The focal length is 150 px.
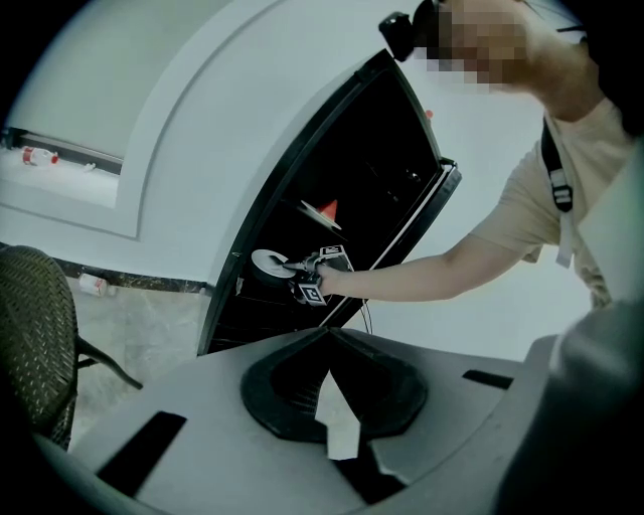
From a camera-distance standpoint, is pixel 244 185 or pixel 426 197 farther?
pixel 244 185

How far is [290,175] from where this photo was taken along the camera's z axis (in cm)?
22.8

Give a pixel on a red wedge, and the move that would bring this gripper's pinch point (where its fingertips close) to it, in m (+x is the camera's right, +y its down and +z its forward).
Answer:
(328, 210), offset (0.002, -0.182, 0.309)

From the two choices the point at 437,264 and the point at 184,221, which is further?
the point at 184,221

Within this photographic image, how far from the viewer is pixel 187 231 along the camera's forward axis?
45.2 centimetres

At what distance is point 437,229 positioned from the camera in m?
0.476

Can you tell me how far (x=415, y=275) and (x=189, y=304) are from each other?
2.875ft

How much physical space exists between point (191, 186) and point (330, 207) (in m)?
0.470

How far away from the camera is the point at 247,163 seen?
17.55 inches

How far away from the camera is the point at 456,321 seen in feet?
1.329

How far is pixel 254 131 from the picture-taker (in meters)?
0.393

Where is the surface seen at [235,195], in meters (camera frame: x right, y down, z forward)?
(-0.326, -0.221, 0.488)

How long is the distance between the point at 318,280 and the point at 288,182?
0.211m

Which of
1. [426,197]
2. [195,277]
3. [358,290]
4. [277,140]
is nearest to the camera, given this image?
[358,290]

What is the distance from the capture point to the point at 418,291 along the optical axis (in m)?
0.246

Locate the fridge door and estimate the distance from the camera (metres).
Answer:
(423,211), 0.382 metres

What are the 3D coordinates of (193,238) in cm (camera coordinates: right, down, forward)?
(-51.1, -6.6, 48.1)

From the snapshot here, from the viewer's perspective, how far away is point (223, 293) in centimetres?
29.0
